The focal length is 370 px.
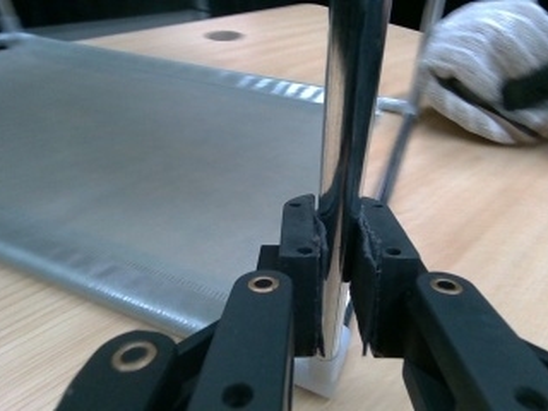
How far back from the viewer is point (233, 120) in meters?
0.316

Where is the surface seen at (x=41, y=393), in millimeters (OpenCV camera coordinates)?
(-87, 71, 145)

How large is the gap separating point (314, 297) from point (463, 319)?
3.0 centimetres

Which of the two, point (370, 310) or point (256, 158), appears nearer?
point (370, 310)

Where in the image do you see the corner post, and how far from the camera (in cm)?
[350,103], 7.0 cm

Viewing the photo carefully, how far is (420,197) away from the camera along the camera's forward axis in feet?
0.776

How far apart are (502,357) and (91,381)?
0.186ft

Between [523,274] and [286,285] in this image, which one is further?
[523,274]

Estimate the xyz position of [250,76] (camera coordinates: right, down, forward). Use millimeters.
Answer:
(-24, -136, 394)

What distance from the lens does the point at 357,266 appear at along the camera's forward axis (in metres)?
0.089

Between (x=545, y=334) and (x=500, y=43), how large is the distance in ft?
0.698

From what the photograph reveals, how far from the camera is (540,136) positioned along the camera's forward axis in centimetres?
28.9

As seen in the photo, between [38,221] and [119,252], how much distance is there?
57 millimetres

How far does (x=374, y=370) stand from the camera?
14.7 cm

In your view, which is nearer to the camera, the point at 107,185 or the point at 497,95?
the point at 107,185

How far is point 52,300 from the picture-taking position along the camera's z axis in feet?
0.580

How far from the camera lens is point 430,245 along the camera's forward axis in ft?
0.666

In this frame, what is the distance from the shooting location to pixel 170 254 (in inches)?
7.85
